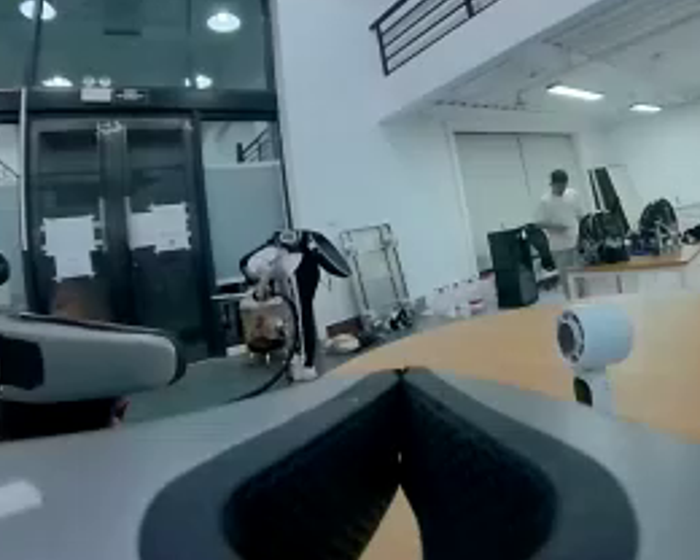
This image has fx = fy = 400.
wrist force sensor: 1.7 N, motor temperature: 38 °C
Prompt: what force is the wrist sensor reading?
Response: 1.7 N

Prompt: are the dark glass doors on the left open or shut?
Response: the dark glass doors are shut.

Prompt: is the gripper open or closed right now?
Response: closed, the tips are touching

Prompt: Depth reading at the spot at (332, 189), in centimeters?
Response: I'd say 376 centimeters.

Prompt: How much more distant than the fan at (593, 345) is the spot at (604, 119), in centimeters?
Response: The spot at (604, 119) sits 477 centimeters further back.

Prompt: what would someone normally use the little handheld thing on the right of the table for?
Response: blowing air to cool off

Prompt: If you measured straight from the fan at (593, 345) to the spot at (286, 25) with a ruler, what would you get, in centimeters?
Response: About 413 centimeters apart.

